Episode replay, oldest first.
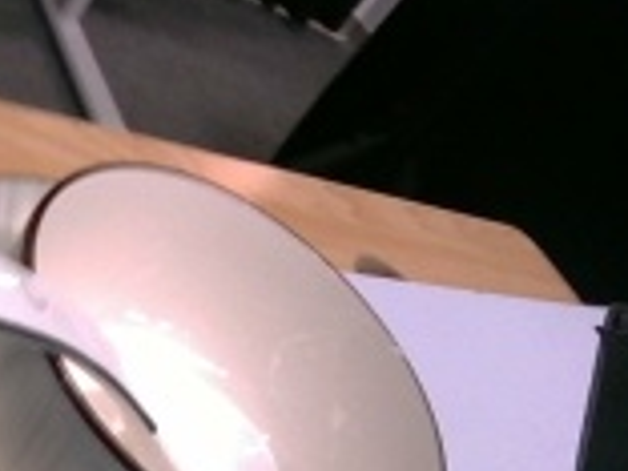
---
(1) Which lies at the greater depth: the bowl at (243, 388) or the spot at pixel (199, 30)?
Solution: the spot at pixel (199, 30)
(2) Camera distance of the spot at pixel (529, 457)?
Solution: roughly 41 cm
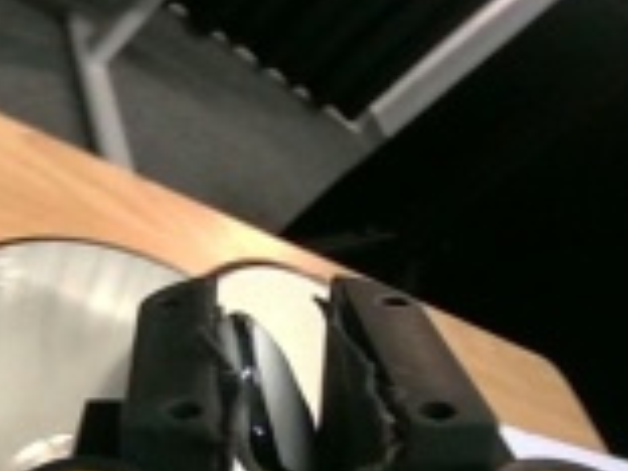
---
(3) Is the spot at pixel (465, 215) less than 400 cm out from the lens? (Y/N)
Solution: Y
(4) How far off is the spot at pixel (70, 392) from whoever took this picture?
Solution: roughly 20 cm
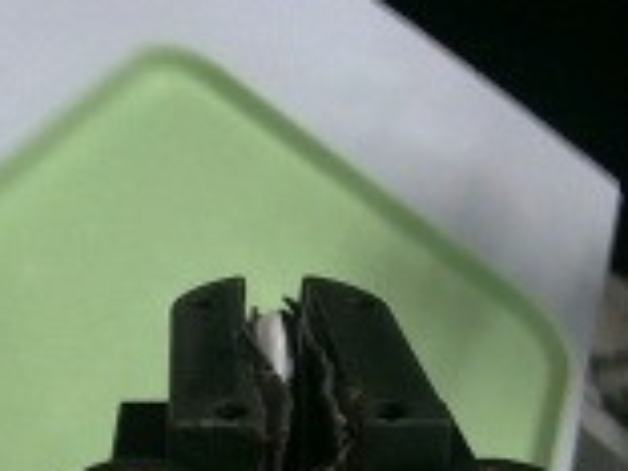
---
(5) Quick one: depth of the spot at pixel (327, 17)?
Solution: roughly 58 cm
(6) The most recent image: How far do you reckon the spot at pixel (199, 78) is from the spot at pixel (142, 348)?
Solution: roughly 18 cm
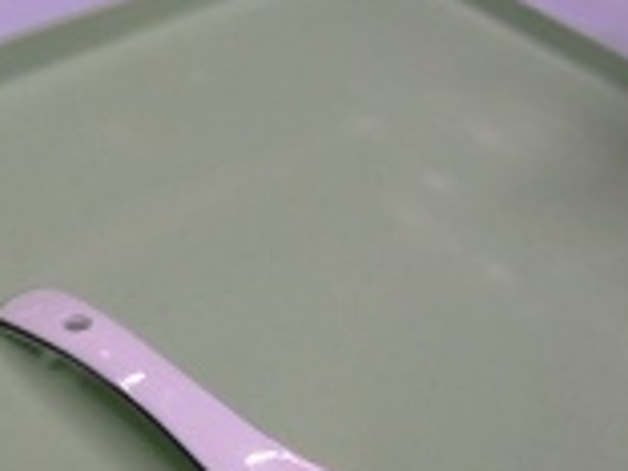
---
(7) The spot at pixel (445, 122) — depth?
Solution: roughly 34 cm
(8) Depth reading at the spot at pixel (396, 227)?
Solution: roughly 28 cm
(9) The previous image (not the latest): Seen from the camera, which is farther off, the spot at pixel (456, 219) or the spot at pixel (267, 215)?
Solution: the spot at pixel (456, 219)
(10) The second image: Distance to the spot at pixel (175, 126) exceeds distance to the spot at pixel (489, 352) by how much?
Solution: roughly 138 cm
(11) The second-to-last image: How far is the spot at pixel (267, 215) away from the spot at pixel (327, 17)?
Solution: roughly 20 cm
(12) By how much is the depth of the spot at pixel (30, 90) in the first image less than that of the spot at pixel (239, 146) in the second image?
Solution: 56 cm
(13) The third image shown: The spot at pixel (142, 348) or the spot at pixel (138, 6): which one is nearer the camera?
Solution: the spot at pixel (142, 348)
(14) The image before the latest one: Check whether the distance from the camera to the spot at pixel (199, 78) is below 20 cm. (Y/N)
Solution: N
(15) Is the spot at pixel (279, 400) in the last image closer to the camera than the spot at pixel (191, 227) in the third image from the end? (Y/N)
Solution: Y
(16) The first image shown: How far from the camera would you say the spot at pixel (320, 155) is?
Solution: roughly 167 cm
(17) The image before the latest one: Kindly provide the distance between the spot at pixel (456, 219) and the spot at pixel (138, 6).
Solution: roughly 21 cm
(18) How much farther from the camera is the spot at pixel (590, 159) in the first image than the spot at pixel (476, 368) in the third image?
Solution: 100 cm
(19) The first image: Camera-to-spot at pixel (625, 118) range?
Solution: roughly 140 cm
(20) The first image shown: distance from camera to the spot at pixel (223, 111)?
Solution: roughly 203 cm
